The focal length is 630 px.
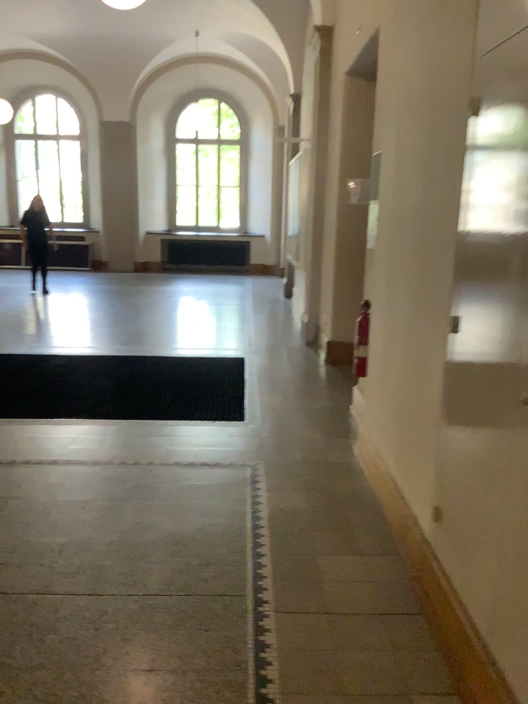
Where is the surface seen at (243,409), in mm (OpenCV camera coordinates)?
(-151, 425, 4655)

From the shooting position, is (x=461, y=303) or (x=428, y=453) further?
(x=428, y=453)

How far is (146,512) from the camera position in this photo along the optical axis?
3.06m

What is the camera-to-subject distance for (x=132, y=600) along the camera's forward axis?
2368 millimetres

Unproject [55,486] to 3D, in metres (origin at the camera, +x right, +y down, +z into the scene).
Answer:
(-1.10, 0.70, 3.30)

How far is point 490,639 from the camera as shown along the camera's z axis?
171 cm

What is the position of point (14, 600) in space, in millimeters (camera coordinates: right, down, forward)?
(-932, 927, 2346)

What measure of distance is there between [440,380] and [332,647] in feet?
3.23

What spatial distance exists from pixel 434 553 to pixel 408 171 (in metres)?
1.60

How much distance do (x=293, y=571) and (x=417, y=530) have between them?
532mm

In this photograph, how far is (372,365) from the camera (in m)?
3.23

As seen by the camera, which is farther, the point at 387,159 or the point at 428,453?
the point at 387,159

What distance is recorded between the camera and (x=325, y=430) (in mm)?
4296

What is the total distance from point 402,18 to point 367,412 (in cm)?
194

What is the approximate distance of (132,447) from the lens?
388cm

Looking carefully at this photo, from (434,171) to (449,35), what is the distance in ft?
1.57

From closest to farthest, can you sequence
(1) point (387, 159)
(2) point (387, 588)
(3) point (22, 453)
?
(2) point (387, 588) → (1) point (387, 159) → (3) point (22, 453)

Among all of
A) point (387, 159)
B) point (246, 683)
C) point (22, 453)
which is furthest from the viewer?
point (22, 453)

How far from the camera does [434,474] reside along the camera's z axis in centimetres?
229

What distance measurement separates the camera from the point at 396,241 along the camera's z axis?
2.87 metres

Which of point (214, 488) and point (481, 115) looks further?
point (214, 488)

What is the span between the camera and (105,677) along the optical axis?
6.51ft

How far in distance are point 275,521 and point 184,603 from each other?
76 cm
